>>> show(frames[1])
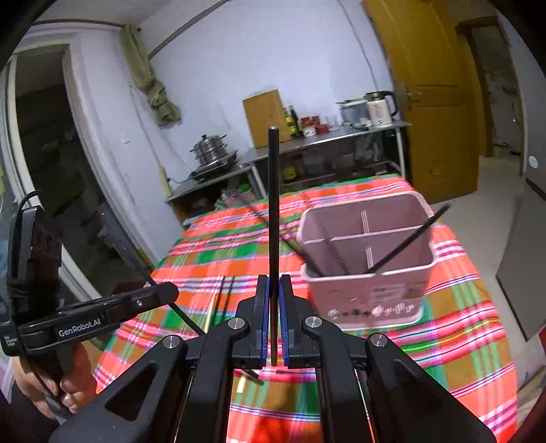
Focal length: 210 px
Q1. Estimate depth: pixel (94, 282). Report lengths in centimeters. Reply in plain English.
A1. About 213.2 cm from the camera.

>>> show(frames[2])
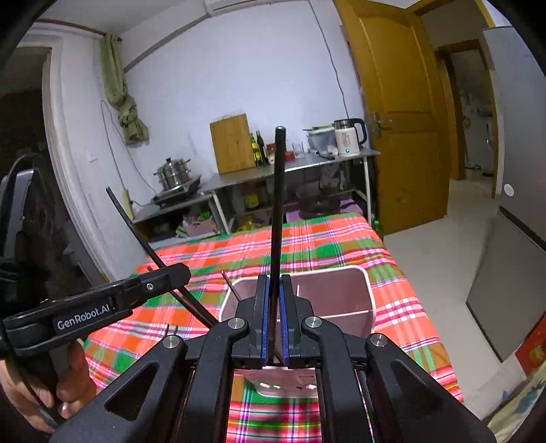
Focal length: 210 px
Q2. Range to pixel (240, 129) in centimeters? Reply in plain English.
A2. Roughly 146.6 cm.

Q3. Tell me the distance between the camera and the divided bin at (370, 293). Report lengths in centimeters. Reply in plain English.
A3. Close to 17.1 cm.

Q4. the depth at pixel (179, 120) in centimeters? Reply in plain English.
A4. Estimated at 145.8 cm.

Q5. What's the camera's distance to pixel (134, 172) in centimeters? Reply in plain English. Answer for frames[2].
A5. About 144.5 cm.

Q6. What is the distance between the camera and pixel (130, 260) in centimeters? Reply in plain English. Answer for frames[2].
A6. Its depth is about 130.6 cm.

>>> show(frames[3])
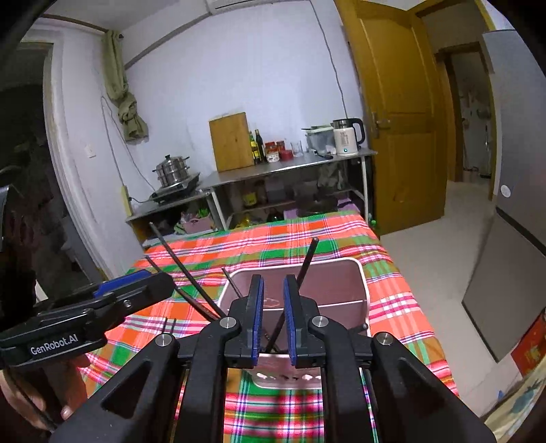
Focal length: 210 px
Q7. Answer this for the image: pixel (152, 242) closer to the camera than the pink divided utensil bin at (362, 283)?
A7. no

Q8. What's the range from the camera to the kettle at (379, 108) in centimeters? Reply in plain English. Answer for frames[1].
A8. 100.3 cm from the camera.

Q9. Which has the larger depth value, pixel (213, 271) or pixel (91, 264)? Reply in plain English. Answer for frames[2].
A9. Probably pixel (91, 264).

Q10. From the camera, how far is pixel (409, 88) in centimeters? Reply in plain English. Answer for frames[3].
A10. Looks like 102.4 cm.

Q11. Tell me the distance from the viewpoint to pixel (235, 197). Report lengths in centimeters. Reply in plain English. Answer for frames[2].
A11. Close to 159.7 cm.

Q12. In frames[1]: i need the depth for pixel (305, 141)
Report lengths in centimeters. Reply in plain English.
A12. Roughly 129.4 cm.

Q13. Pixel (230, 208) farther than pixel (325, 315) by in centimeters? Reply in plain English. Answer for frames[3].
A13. The gap is 141.2 cm.

